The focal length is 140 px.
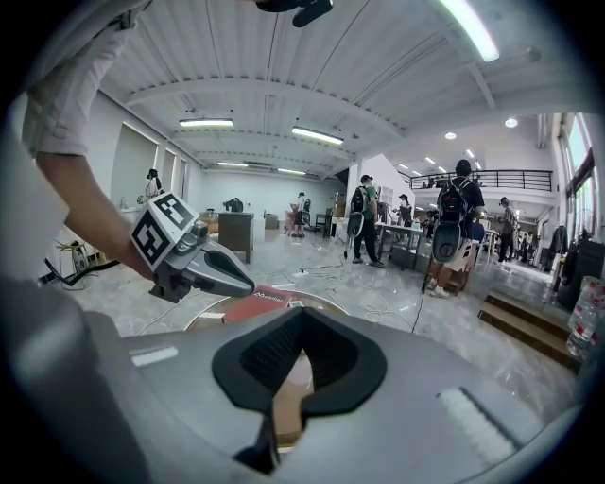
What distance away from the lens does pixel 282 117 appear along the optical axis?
249.0 cm

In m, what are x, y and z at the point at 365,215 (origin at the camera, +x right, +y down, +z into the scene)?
(1.012, -0.400, 2.254)

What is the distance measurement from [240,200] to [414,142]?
5.595 meters

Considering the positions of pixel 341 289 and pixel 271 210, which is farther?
pixel 271 210

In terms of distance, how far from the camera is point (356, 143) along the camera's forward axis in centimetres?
324.2

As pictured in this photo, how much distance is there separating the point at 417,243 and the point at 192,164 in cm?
728.5

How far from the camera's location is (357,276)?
77.60 inches

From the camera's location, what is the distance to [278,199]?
5.267 meters

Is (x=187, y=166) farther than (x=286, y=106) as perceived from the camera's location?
Yes

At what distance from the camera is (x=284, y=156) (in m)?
4.688

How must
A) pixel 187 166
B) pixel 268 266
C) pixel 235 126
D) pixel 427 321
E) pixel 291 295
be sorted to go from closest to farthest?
pixel 291 295, pixel 427 321, pixel 268 266, pixel 235 126, pixel 187 166

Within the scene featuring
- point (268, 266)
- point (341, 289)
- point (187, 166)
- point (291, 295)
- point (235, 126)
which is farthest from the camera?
point (187, 166)

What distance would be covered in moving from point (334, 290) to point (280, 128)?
363.8 centimetres

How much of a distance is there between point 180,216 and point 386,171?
568.0 cm

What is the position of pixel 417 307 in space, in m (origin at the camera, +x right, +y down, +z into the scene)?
(1.190, 0.723, 1.193)

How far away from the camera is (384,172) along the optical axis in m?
4.313

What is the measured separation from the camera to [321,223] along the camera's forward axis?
5477 millimetres

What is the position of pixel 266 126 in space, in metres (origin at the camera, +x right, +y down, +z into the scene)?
(-0.905, -2.681, 2.822)

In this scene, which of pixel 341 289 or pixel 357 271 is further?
pixel 357 271

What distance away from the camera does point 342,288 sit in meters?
1.600

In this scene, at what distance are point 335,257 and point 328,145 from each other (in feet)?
10.380

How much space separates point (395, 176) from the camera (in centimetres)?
463.6

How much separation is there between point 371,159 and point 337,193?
1834 millimetres
